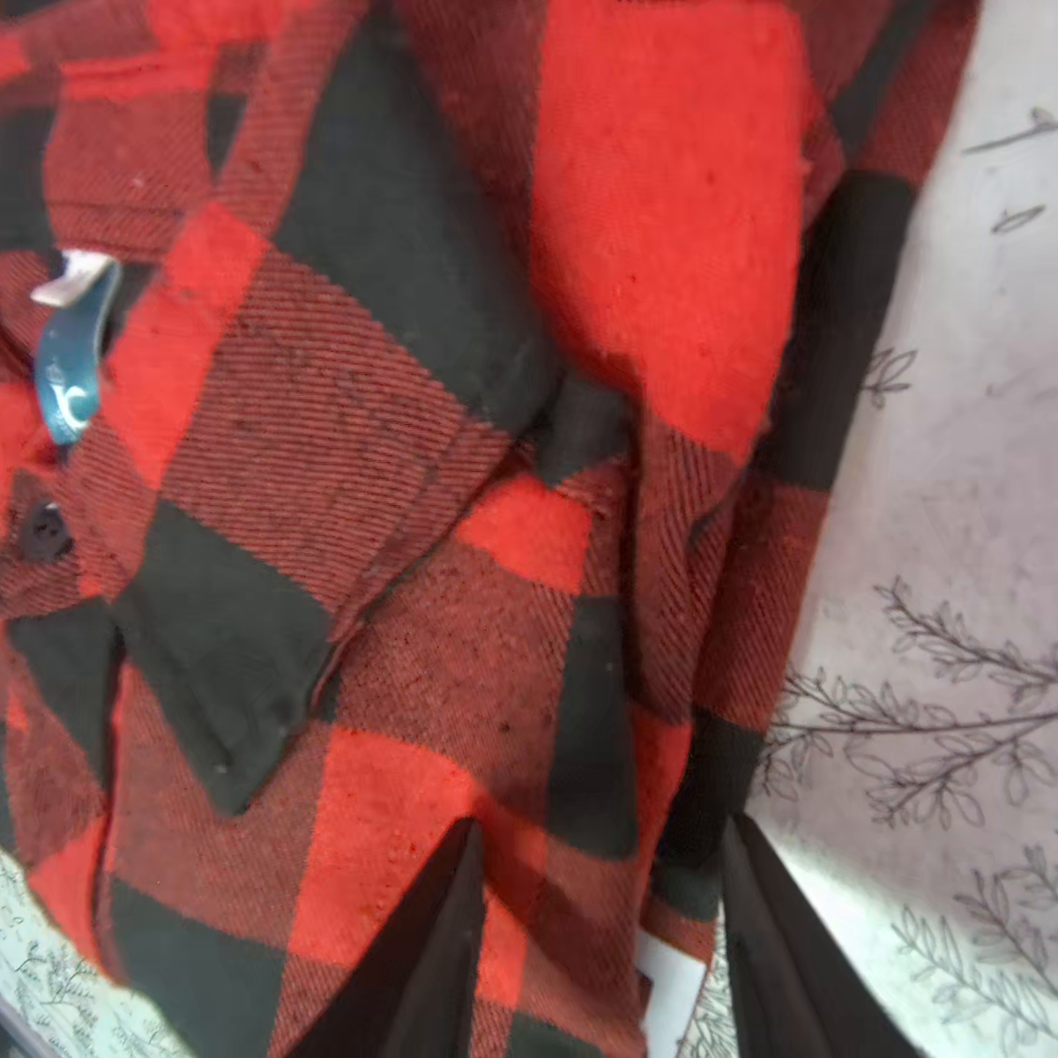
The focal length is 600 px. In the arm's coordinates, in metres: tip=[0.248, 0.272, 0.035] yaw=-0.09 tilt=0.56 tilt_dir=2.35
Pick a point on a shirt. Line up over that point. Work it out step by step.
Shirt: pixel (397, 578)
Where the gripper would land: (595, 855)
Gap right in the picture ≈ -0.030 m
Gap up in the picture ≈ 0.041 m
Picture right, in the arm's axes = (cos(yaw), sin(yaw)) = (cos(-0.09), sin(-0.09)) = (0.996, -0.090)
Picture up, in the arm's axes = (-sin(yaw), cos(yaw)) = (0.090, 0.996)
Move = gap right * picture right + gap up * picture up = -0.030 * (0.996, -0.090) + 0.041 * (0.090, 0.996) = (-0.026, 0.044) m
Target = tip + move = (0.248, 0.272) + (-0.026, 0.044) = (0.222, 0.316) m
Length of the move = sqrt((-0.026)^2 + 0.044^2) = 0.051 m
Lined up before the move (within 0.02 m)? 0.051 >= 0.02, so no
